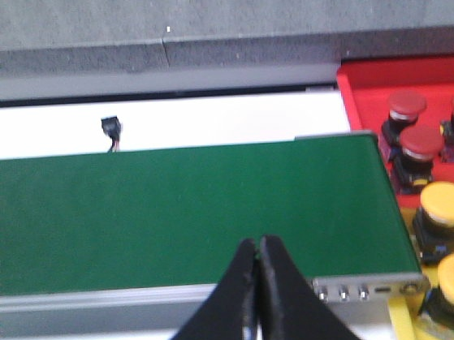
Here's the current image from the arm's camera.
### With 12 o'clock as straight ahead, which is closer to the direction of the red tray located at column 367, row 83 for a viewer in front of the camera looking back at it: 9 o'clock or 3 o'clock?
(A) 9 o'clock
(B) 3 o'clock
A

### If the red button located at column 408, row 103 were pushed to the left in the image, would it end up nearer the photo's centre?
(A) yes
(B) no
A

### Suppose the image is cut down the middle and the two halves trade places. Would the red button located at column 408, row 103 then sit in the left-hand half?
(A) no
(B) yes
B

